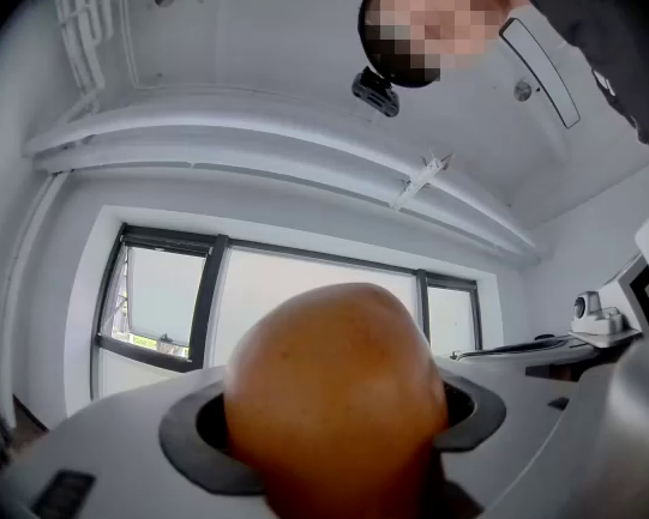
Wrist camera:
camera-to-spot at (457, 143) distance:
0.996 m.
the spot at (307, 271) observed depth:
1.353 m.
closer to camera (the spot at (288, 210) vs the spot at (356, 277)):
The spot at (288, 210).
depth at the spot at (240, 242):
1.227 m.
